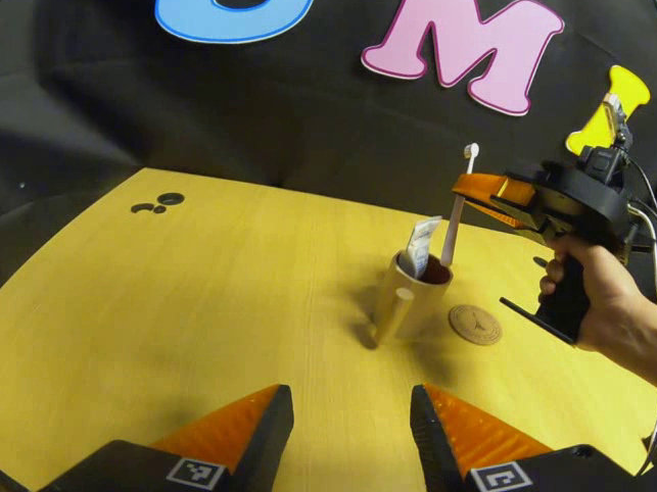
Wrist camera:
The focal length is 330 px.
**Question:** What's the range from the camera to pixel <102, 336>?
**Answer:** 29.0 centimetres

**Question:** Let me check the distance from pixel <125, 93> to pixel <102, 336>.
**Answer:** 51.3 centimetres

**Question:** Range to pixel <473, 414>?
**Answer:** 10.6 centimetres

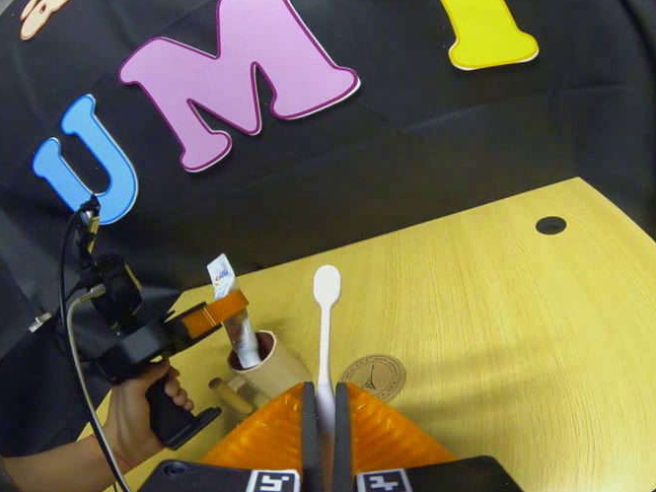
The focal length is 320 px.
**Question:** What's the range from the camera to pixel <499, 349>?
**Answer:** 30.9 centimetres

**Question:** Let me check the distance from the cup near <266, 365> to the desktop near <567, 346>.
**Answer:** 35.0 centimetres

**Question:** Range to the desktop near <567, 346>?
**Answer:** 25.7 centimetres

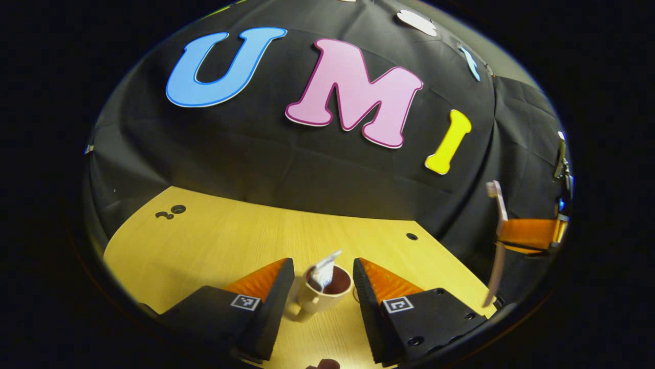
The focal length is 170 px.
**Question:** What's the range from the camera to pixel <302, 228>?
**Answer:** 47.8 centimetres

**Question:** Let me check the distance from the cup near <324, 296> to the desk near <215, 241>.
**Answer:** 29.6 centimetres

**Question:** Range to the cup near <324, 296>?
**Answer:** 18.0 centimetres

